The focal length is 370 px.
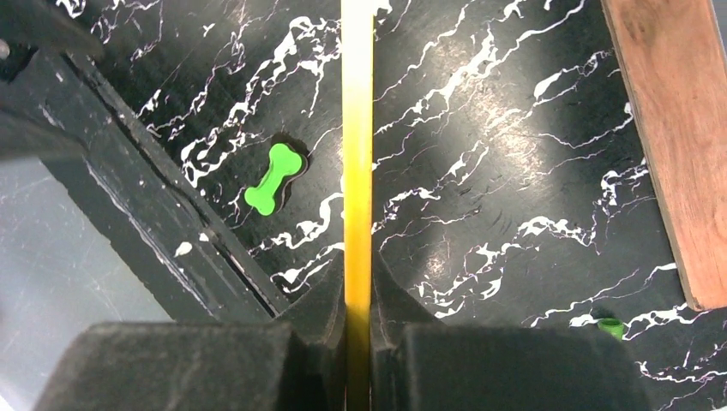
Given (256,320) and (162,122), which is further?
(256,320)

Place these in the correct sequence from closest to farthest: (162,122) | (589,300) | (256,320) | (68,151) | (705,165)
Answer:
(68,151) < (705,165) < (589,300) < (162,122) < (256,320)

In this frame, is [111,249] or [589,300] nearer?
[589,300]

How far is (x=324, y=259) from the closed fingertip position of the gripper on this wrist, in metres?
0.259

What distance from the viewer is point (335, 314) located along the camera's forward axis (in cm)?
8.5

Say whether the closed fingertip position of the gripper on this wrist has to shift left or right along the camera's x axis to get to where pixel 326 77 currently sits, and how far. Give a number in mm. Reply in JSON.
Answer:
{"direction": "left", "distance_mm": 28}

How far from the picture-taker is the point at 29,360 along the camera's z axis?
553mm

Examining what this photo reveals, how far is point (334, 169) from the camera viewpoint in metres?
0.375

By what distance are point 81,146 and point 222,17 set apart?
0.655 ft

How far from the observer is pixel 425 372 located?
3.3 cm

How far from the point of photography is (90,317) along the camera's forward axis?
0.502 m

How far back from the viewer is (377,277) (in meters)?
0.108

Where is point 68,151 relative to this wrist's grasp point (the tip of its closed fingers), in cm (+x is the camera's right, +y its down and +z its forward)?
(-17.6, -5.4, 7.9)

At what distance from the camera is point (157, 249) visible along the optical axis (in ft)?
1.467

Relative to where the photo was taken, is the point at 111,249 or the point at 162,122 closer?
the point at 162,122

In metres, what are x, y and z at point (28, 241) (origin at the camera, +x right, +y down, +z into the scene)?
(-0.450, 0.044, 0.494)

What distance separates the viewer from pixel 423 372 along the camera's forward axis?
1.30 inches

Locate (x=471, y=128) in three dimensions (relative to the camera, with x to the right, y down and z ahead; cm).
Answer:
(9.8, -7.4, 33.7)

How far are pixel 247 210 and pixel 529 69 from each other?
30.9 centimetres

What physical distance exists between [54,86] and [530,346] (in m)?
0.564

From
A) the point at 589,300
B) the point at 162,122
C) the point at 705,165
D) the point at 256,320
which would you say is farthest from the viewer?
the point at 256,320

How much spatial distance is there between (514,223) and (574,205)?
54 millimetres

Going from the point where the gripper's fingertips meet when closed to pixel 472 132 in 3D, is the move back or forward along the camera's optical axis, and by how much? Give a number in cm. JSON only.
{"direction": "forward", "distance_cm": 18.9}

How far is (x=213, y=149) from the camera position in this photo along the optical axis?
0.399 metres

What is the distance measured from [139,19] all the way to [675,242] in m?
0.553

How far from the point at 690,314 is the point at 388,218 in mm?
289

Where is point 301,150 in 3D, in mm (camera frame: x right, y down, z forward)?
(-64, -60, 378)
